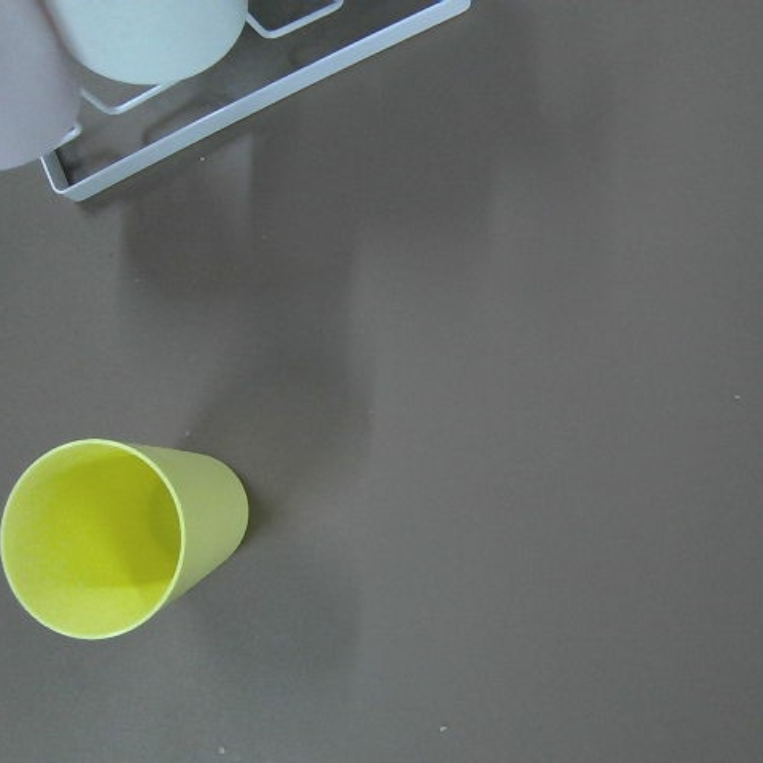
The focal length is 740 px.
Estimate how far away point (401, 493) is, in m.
0.355
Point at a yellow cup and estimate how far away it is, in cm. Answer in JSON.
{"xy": [112, 539], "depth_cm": 33.9}
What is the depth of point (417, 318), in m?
0.358
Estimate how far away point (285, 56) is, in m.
0.370
